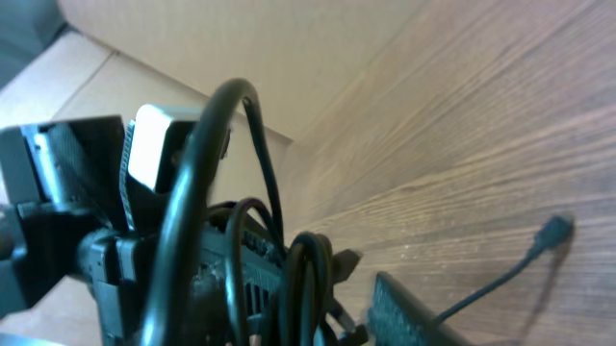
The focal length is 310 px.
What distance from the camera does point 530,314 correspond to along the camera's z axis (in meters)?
0.21

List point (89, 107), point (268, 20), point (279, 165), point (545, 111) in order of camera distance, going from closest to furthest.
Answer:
point (545, 111) → point (268, 20) → point (89, 107) → point (279, 165)

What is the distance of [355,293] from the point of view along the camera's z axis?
0.40 m

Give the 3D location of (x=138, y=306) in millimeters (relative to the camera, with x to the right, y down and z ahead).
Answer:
(-85, 68, 157)

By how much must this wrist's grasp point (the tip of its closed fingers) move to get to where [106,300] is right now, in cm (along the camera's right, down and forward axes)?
(-9.5, 2.7, 5.4)

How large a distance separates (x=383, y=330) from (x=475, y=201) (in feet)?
0.81

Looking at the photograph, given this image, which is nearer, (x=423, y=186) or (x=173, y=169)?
(x=173, y=169)

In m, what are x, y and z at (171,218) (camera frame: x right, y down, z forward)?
(-0.026, 0.009, 0.062)

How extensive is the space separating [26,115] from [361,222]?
0.95m

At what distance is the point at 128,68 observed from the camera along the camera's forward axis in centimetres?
98.8

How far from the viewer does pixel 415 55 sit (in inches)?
20.32

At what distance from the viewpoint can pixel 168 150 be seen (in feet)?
0.52

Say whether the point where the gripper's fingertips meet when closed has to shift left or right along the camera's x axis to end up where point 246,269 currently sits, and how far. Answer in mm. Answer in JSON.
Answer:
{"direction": "left", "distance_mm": 28}

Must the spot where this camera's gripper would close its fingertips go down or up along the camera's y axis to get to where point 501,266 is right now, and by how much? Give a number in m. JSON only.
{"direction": "down", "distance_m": 0.039}

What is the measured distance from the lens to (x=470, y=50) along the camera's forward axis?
38.4 cm

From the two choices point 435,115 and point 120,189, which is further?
point 435,115

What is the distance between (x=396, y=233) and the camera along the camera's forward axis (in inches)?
14.66

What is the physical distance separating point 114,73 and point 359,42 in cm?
77.3

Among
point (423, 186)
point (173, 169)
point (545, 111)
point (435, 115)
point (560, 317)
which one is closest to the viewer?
point (173, 169)

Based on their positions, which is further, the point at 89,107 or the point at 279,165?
the point at 279,165

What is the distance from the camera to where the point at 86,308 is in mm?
750

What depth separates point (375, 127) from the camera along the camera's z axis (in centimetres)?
54.3

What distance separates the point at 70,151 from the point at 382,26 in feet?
1.96

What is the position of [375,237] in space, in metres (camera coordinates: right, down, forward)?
(0.092, 0.087, 0.409)

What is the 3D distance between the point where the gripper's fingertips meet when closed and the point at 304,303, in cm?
2.2

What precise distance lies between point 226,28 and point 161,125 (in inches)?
27.11

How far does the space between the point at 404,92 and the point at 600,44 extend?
26.9 centimetres
